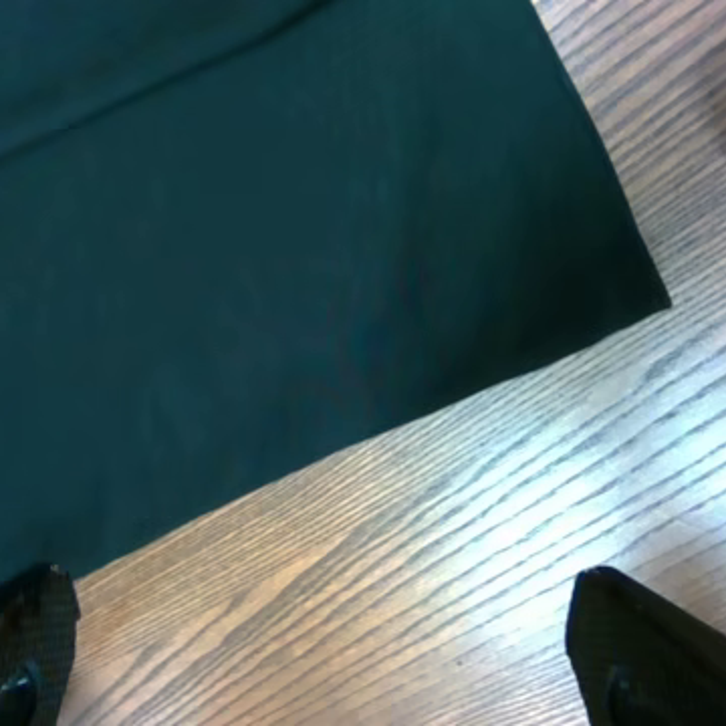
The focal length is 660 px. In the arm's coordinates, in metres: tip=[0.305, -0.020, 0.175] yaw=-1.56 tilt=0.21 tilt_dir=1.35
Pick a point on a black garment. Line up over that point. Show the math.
Black garment: pixel (158, 234)
Where the gripper would land: (418, 280)
Gap right in the picture ≈ -0.113 m
Gap up in the picture ≈ 0.013 m
Picture right, in the arm's axes = (cos(yaw), sin(yaw)) = (cos(-1.56), sin(-1.56)) = (0.011, -1.000)
Picture up, in the arm's axes = (-sin(yaw), cos(yaw)) = (1.000, 0.011)
Move = gap right × picture right + gap up × picture up = -0.113 × (0.011, -1.000) + 0.013 × (1.000, 0.011) = (0.012, 0.113) m
Target = tip + move = (0.305, -0.020) + (0.012, 0.113) = (0.317, 0.093) m
Distance to move = √(0.012² + 0.113²) = 0.114 m
Already lined up (within 0.02 m)? 0.114 ≥ 0.02, so no
